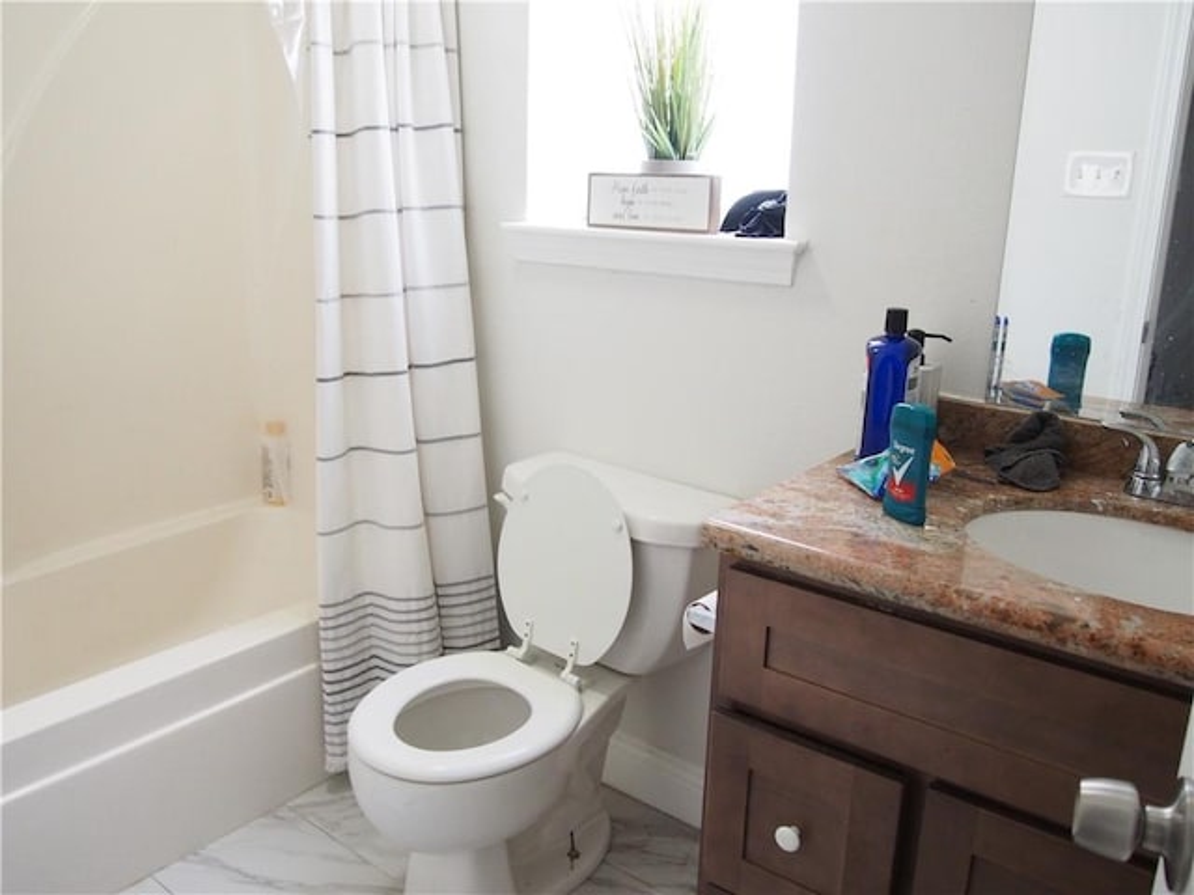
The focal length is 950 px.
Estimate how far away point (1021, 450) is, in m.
1.36
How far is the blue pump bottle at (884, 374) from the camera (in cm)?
138.4
